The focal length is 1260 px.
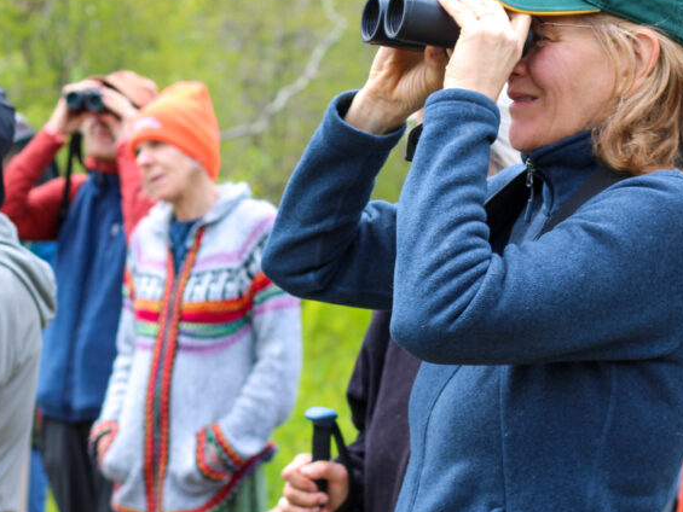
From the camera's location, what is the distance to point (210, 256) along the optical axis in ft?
12.9

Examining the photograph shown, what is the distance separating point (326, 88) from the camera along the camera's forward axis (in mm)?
9442

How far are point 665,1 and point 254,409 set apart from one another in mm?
2298

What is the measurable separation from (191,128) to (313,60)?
5.15 meters

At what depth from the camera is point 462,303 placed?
64.8 inches

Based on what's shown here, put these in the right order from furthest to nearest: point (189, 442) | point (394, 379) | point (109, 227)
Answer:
1. point (109, 227)
2. point (189, 442)
3. point (394, 379)

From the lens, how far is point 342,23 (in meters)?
9.47

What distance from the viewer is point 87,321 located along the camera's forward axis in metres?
4.50

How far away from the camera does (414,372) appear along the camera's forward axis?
252cm

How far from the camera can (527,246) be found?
5.58 ft

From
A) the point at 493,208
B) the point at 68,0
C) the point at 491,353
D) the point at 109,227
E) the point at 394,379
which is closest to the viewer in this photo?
the point at 491,353

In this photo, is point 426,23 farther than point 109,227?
No

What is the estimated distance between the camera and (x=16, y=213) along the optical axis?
15.7 feet

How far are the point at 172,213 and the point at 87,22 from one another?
11.5ft

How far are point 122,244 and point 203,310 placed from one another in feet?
2.56

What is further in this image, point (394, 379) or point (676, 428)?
point (394, 379)

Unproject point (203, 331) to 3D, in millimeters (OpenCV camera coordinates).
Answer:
(-432, 237, 3920)

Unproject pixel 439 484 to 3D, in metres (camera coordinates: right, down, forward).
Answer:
(0.14, 0.32, 1.79)

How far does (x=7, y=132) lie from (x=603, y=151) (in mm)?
1794

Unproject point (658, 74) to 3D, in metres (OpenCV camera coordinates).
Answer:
(0.45, -0.26, 1.83)

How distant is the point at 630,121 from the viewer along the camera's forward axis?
1804mm

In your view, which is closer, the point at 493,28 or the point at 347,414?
the point at 493,28

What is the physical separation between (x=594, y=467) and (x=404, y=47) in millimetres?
687
